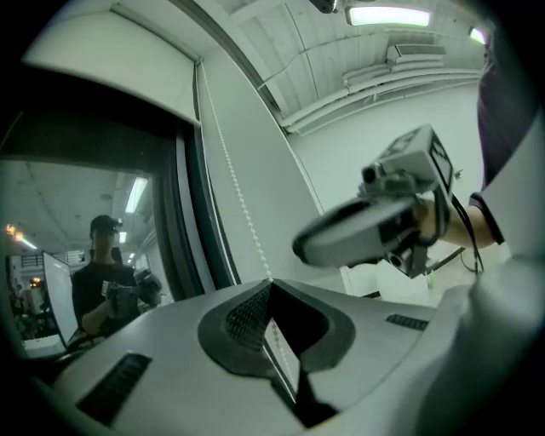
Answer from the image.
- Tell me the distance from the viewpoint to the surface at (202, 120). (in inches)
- 16.4 inches.
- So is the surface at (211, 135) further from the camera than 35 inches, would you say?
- No.
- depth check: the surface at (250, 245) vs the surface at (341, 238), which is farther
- The surface at (250, 245).
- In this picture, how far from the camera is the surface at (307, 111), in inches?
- 47.8 inches.
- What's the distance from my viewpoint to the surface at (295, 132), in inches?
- 64.4 inches.
